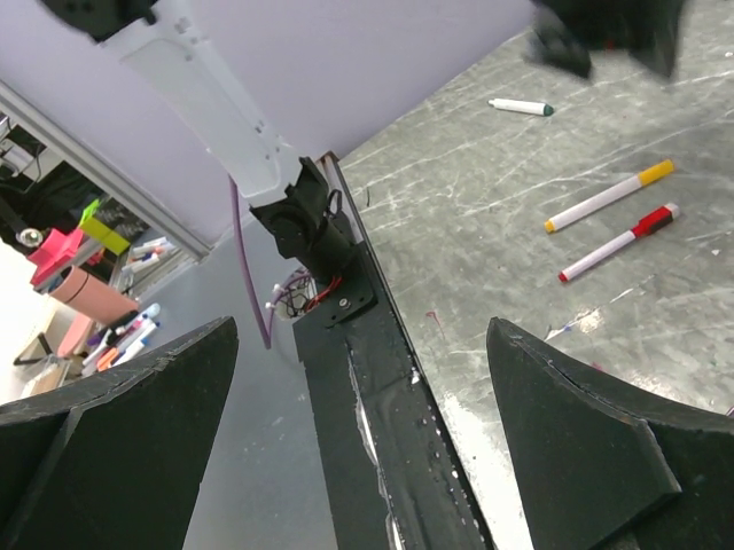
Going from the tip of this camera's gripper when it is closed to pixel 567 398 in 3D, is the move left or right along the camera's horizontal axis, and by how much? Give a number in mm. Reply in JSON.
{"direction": "right", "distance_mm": 42}

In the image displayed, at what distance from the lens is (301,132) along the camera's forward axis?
0.774 meters

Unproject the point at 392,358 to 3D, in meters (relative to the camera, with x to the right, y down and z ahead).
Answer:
(0.017, 0.087, 0.456)

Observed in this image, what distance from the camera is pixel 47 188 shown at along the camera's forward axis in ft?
4.049

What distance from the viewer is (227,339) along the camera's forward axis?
0.461 feet

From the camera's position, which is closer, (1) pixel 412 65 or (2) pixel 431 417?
(2) pixel 431 417

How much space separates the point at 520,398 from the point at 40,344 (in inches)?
106.79

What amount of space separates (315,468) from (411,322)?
6.69 inches

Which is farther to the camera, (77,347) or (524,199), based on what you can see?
(77,347)

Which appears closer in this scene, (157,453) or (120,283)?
(157,453)

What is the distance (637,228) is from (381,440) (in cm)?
29.1

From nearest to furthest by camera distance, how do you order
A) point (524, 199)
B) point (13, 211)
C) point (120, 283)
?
1. point (524, 199)
2. point (120, 283)
3. point (13, 211)

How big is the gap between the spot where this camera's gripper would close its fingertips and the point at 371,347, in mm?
335

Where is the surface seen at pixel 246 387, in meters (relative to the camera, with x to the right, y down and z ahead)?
(-0.158, 0.141, 0.548)

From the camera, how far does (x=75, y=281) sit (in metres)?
0.763

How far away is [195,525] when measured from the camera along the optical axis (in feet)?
1.520

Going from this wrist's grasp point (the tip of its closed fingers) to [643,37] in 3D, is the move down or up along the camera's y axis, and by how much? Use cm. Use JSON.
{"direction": "up", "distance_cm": 18.3}

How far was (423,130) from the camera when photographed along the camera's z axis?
69.4 cm

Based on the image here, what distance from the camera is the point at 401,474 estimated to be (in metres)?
0.375

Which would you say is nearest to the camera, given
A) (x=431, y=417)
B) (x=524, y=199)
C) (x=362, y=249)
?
(x=431, y=417)

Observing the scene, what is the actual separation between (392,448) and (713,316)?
0.270 meters

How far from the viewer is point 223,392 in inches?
5.41

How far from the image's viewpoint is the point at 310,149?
799mm

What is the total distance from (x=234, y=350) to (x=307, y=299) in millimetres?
433

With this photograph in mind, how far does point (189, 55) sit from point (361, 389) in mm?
338

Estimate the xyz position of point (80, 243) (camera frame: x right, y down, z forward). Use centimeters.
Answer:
(-81.3, -8.0, 123.0)

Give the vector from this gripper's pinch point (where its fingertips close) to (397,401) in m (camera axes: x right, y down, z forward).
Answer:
(0.026, 0.102, 0.272)
